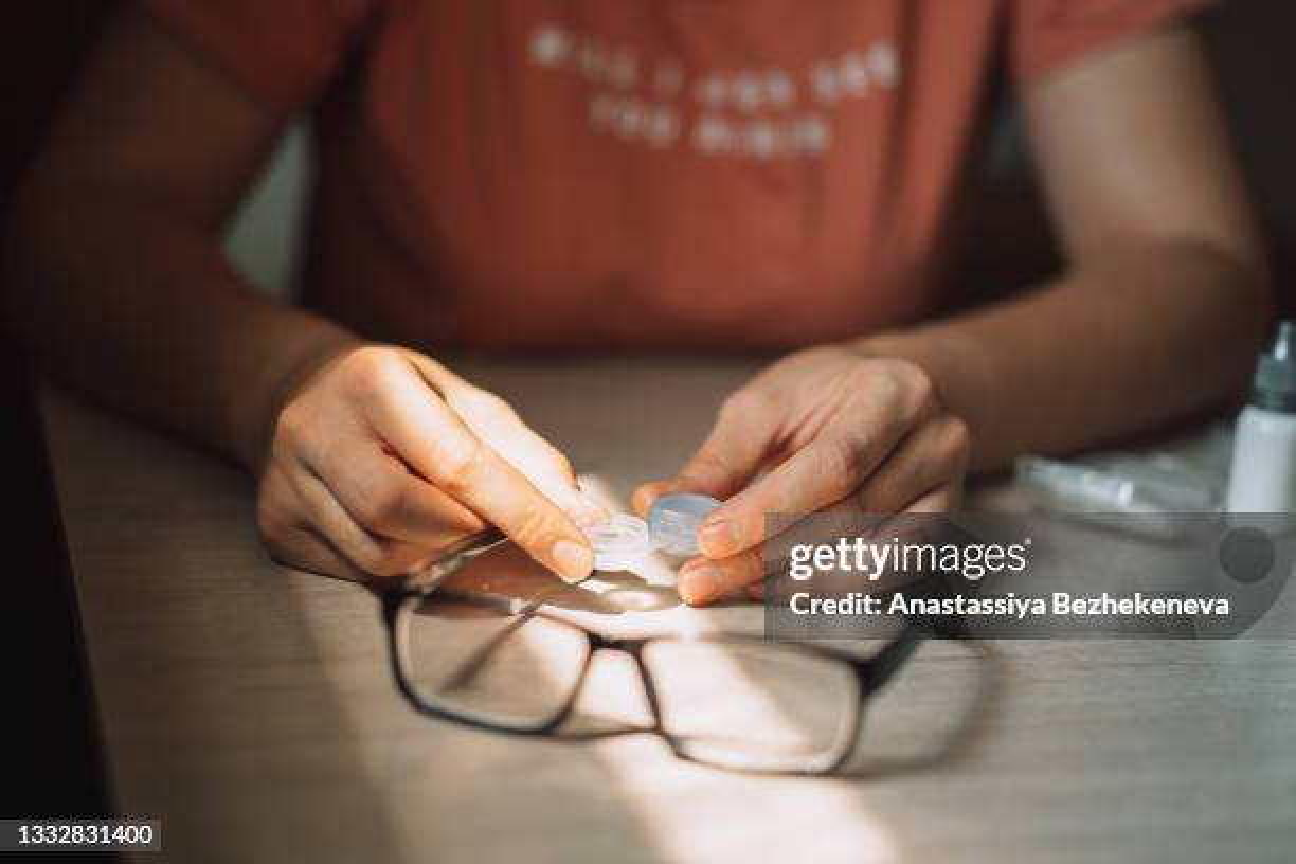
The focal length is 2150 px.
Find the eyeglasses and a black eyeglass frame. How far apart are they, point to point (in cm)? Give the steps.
Eyeglasses: at (672, 676), depth ≈ 60.6 cm
Black eyeglass frame: at (632, 646), depth ≈ 60.8 cm
Difference across the image ≈ 1.4 cm
Depth difference = 60.8 - 60.6 = 0.2 cm
Total distance = sqrt(difference across the image^2 + depth difference^2) = sqrt(1.4^2 + 0.2^2) = 1.4 cm
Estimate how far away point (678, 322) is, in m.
0.909
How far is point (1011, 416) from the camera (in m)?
0.780
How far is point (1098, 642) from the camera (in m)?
0.642
